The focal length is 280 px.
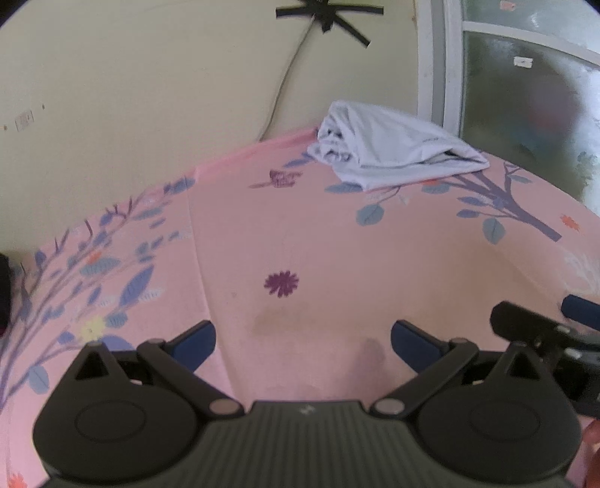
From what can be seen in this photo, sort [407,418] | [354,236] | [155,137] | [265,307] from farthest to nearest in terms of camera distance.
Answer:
[155,137]
[354,236]
[265,307]
[407,418]

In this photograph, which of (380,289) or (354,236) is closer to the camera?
(380,289)

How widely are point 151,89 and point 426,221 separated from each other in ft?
1.36

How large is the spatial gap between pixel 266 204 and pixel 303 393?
0.23 metres

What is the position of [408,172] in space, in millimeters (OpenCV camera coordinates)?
(132, -109, 333)

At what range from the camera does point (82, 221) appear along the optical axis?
35.4 cm

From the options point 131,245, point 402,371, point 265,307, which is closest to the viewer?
point 402,371

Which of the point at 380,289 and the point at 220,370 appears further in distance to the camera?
the point at 380,289

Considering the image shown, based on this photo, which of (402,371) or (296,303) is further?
(296,303)

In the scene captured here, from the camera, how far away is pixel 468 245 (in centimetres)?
22.7

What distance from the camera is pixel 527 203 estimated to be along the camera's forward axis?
0.27 m

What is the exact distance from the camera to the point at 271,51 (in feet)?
1.21

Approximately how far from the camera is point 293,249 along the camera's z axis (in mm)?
250

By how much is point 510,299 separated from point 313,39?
1.620 feet

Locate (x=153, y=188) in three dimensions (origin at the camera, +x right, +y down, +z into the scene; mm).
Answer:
(-252, -113, 401)

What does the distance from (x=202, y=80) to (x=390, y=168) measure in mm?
313

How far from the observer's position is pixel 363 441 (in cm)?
4.8

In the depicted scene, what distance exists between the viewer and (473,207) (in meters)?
0.27

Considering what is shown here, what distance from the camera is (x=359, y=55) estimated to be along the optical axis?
442mm

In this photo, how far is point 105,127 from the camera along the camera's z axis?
30.4 centimetres

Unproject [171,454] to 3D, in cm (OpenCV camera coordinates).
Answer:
(-2.7, 3.9, 4.0)

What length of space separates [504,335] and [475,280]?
0.278 feet

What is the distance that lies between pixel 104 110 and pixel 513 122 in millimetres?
737
